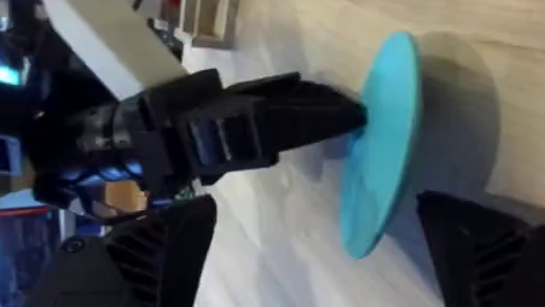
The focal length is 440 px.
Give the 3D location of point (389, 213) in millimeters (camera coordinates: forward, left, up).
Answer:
(175, -47, -24)

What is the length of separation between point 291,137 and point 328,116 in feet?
0.076

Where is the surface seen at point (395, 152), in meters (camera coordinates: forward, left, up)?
(0.183, -0.052, 0.000)

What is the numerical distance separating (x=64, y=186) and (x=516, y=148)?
11.36 inches

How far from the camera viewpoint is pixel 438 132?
219mm

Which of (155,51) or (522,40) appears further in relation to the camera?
(155,51)

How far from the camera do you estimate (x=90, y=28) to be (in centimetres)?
26.8

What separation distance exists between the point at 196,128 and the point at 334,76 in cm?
10.4

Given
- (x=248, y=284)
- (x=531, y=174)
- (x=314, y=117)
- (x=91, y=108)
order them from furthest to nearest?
(x=248, y=284), (x=91, y=108), (x=314, y=117), (x=531, y=174)

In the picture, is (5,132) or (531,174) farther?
(5,132)

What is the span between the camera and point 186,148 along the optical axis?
26.0 cm

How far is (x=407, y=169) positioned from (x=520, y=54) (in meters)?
0.070

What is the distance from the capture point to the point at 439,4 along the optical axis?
0.715 feet

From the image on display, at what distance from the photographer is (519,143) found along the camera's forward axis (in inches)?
7.04

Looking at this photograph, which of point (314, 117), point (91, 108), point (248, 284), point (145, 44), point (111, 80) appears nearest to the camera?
point (314, 117)

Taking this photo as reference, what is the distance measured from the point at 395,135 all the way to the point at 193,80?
0.145m

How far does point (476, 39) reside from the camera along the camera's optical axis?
0.198 m

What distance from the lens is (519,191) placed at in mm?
179

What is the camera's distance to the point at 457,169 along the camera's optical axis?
207 mm

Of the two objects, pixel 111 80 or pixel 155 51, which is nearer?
pixel 111 80

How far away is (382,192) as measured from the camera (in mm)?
189

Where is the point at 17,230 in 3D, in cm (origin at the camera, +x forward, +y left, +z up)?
(164.0, 89.4, -27.3)

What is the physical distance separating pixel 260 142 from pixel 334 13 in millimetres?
116
